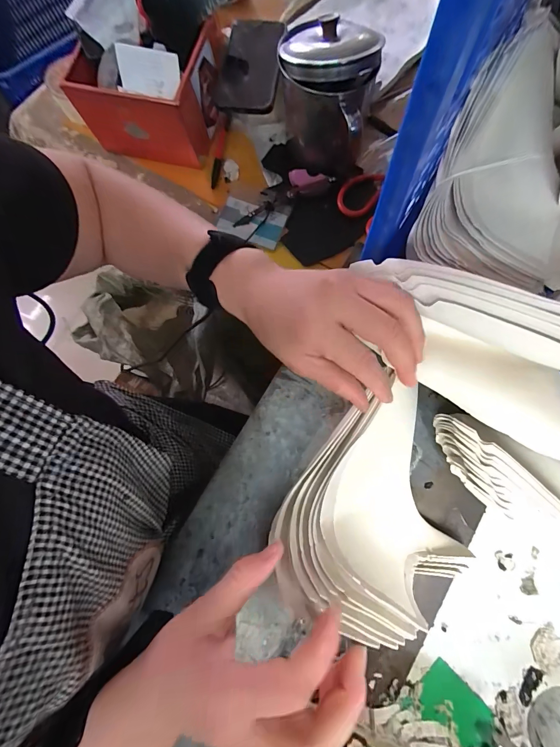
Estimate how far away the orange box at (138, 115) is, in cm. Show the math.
Opposite edges: (61, 83), (210, 83)
True size ≈ 20.8 cm
Size in pixels = 210 - 61 = 149 px
Focal length ≈ 330 px
Distance from the camera = focal length × true size / size in pixels = 330 × 20.8 / 149 = 46.1 cm
